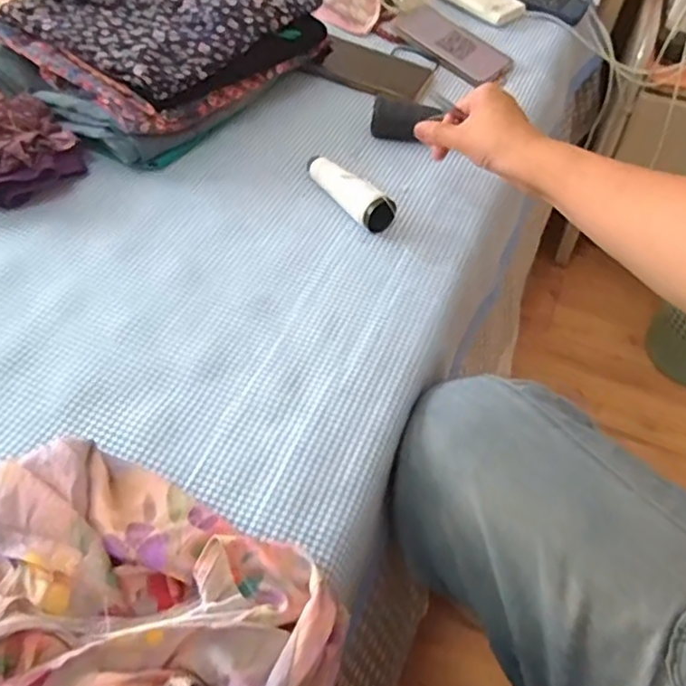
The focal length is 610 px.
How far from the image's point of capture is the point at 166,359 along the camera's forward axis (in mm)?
497

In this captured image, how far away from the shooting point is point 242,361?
0.501 m

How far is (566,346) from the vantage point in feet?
3.856

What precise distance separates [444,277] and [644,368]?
2.527 ft

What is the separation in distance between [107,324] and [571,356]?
0.904 m

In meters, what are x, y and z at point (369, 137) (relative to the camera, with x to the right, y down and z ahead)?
(0.031, -0.235, 0.688)

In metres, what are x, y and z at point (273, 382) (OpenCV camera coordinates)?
(-0.055, 0.031, 0.491)

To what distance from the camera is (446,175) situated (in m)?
0.645

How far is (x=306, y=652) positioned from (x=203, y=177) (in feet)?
1.532

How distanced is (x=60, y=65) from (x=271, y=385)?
1.302 feet

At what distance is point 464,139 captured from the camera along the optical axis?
0.533 meters

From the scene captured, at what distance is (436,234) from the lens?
23.58 inches

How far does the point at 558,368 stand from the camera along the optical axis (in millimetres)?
1133

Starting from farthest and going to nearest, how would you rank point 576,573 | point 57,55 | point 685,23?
point 685,23 → point 57,55 → point 576,573

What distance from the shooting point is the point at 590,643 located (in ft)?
1.388

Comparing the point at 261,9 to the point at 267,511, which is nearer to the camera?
the point at 267,511

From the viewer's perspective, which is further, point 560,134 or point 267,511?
point 560,134

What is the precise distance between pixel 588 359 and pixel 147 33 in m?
0.930

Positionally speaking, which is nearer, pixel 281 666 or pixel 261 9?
pixel 281 666

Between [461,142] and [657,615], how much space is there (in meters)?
0.394

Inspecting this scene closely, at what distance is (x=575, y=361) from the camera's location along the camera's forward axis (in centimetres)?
115.4

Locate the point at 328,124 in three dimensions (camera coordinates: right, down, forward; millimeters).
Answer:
(-17, -260, 715)

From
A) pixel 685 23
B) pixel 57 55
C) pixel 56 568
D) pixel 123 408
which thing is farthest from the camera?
pixel 685 23
